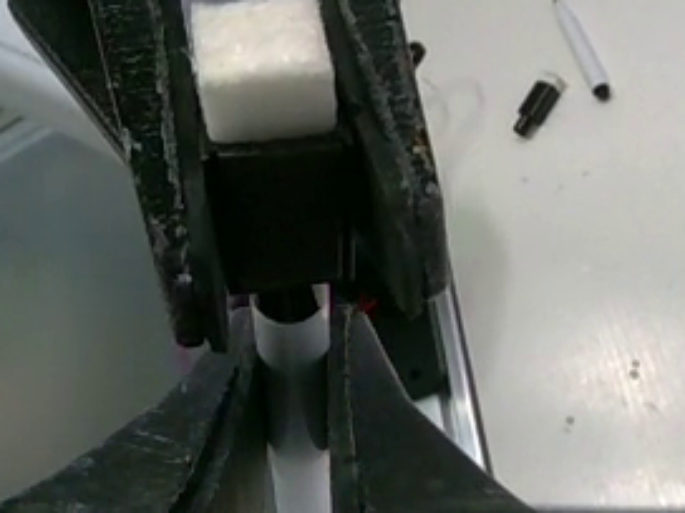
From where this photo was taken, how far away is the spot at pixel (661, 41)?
55.6 centimeters

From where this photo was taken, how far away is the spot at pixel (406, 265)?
8.8 centimeters

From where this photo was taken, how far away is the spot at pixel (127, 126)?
8.7 centimeters

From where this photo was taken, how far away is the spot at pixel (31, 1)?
13.8 centimeters

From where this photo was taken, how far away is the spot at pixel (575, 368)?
50.5 centimeters

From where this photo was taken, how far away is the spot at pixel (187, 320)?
8.7 centimeters

